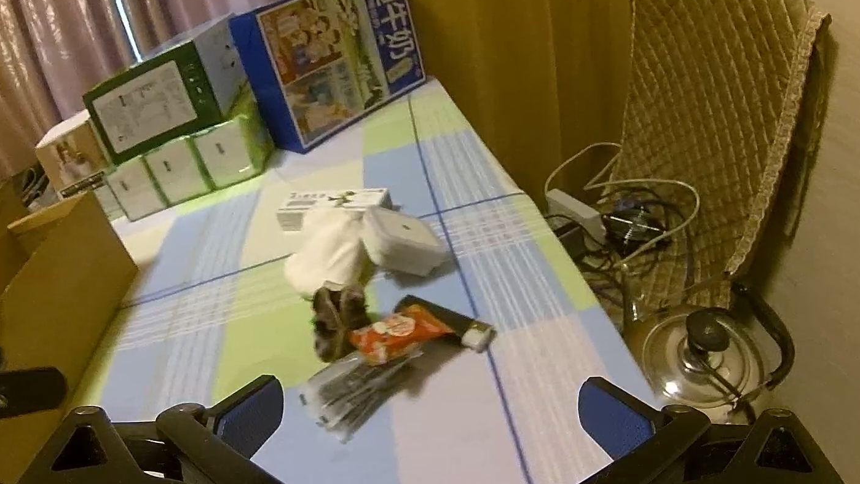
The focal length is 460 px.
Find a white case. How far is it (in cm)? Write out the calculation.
Location: (399, 242)
Edges: (363, 232), (446, 256)
Span in the image = sqrt((446 - 363)^2 + (256 - 232)^2) = 86 px
Real span ≈ 7.4 cm
Depth = focal length * real span / span in the image = 460 * 7.4 / 86 = 39.6 cm
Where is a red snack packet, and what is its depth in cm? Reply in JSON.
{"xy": [392, 337], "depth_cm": 30.0}
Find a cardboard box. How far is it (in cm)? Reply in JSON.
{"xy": [184, 87], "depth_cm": 53.3}
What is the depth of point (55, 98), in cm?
124.4
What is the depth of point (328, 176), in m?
0.584
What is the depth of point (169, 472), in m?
0.075
